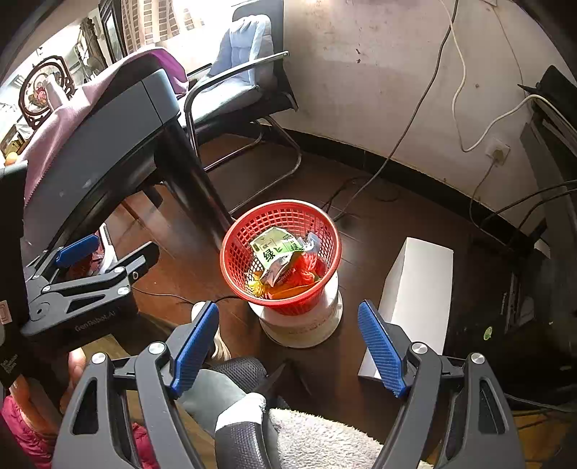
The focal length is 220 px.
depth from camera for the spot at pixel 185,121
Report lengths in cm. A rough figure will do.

65

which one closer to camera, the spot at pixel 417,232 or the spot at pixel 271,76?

spot at pixel 271,76

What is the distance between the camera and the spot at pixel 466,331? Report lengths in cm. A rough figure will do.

61

